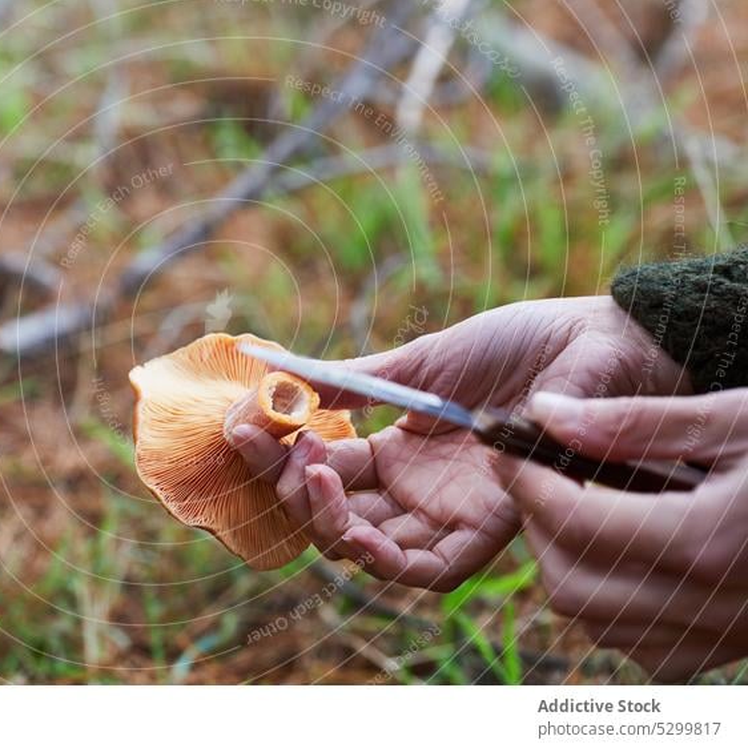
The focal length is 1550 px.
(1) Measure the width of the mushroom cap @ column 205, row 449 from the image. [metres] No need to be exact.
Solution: 0.08m
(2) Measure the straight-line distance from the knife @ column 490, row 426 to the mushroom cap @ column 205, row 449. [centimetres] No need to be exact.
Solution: 12cm
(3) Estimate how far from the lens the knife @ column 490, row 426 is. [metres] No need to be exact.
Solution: 0.53m
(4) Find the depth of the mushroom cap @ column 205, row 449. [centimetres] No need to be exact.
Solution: 60cm
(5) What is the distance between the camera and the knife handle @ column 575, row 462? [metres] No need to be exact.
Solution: 0.54m
